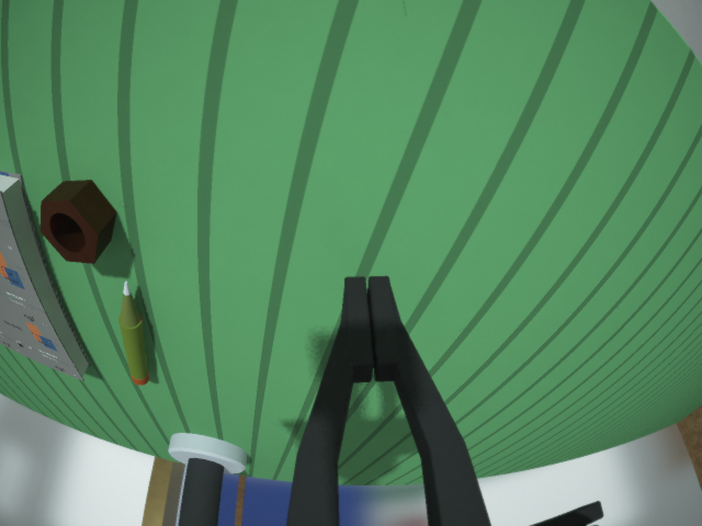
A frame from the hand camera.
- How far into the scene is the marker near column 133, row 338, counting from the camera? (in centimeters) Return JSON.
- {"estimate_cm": 15.5}
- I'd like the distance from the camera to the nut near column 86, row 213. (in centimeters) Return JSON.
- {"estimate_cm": 10.1}
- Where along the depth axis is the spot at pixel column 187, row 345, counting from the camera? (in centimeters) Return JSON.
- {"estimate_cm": 18.0}
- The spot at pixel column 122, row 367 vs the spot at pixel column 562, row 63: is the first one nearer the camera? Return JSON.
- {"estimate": false}
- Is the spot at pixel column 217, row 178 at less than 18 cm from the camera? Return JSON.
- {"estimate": true}
